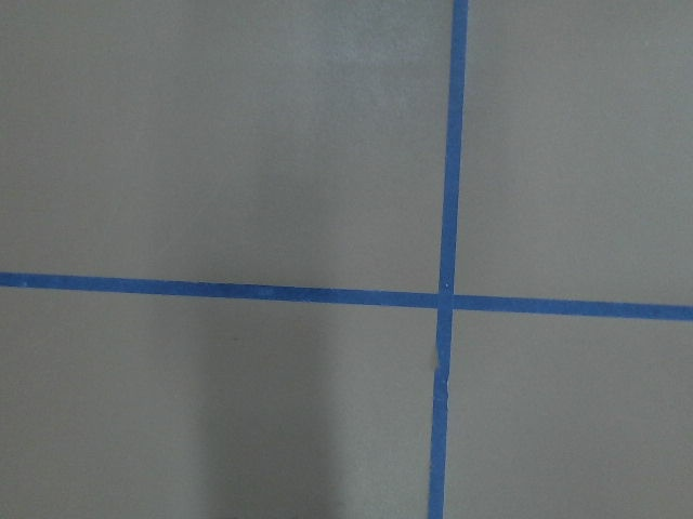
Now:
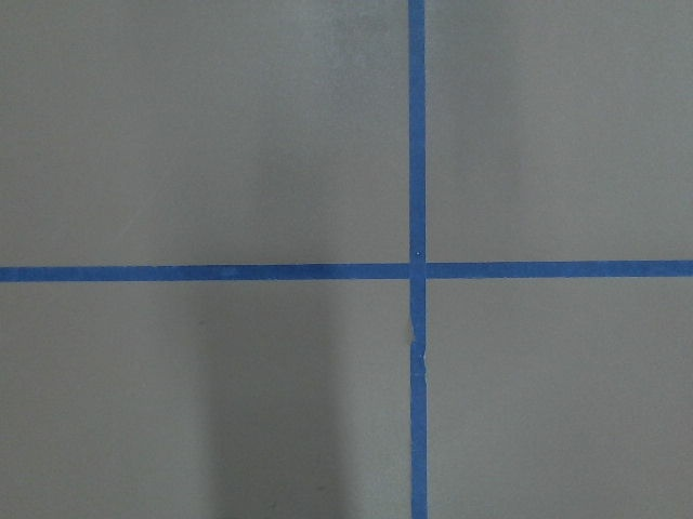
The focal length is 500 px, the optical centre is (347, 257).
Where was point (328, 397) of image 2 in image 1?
[354, 416]
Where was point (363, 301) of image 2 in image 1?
[392, 327]
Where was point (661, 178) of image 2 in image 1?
[674, 229]
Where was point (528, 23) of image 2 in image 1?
[560, 79]
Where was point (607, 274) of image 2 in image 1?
[622, 315]
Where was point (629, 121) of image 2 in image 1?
[648, 175]
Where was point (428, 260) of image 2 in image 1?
[456, 292]
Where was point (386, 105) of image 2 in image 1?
[424, 145]
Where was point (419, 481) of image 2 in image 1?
[436, 501]
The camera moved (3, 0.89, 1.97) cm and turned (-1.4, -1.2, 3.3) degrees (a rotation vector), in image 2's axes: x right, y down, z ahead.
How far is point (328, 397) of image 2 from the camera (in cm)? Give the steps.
Match in image 1: (354, 416)
Lens distortion: small
With the camera's turn undone = (354, 416) rotated by (1.4, 1.2, -3.3) degrees = (373, 402)
Shift in x = 373 - 328 = 45 px
Pixels from centre = 373 - 347 = 26 px
Depth = (focal length * move right - pixels from centre * move ahead) / shift = (500 * 3 - 26 * 1.97) / 45 = (1500 - 51.22) / 45 = 1448.78 / 45 = 32.2 cm
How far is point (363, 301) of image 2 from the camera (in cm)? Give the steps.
Match in image 1: (392, 327)
Lens distortion: small
With the camera's turn undone = (392, 327) rotated by (1.4, 1.2, -3.3) degrees = (406, 312)
Shift in x = 406 - 363 = 43 px
Pixels from centre = 406 - 347 = 59 px
Depth = (focal length * move right - pixels from centre * move ahead) / shift = (500 * 3 - 59 * 1.97) / 43 = (1500 - 116.23) / 43 = 1383.77 / 43 = 32.2 cm
